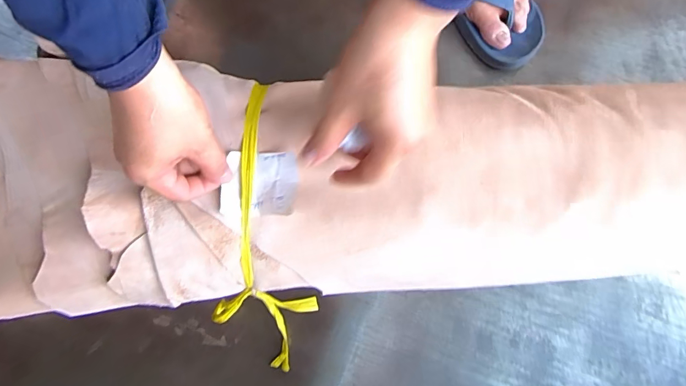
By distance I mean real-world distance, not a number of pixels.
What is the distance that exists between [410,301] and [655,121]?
0.292 m

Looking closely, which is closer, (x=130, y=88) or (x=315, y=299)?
(x=130, y=88)

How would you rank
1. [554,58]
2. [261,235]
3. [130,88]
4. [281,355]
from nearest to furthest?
1. [130,88]
2. [261,235]
3. [281,355]
4. [554,58]

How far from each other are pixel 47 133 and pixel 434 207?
1.271 ft

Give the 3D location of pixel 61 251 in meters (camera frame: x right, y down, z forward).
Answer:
(-0.253, 0.053, 0.355)

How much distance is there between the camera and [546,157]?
14.59 inches

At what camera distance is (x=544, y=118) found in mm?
377

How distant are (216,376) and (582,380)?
393mm

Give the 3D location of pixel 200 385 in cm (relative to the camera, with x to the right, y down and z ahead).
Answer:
(-15.2, 20.5, 42.7)

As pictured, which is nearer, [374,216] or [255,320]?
[374,216]

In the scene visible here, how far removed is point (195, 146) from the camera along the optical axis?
0.294 metres

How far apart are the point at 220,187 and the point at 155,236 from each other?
0.068m

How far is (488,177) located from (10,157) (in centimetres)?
47.1

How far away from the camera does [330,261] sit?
0.358 metres

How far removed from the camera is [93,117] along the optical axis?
14.97 inches

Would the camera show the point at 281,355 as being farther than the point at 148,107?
Yes

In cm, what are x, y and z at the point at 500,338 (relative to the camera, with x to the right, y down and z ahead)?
(17.3, 16.0, 45.5)

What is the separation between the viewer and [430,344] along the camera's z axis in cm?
44.8

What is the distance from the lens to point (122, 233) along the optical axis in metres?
0.342

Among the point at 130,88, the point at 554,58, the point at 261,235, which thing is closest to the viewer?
the point at 130,88

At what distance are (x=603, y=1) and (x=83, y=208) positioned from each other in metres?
0.664

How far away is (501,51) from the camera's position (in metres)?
0.519

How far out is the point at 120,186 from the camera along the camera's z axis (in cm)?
34.8
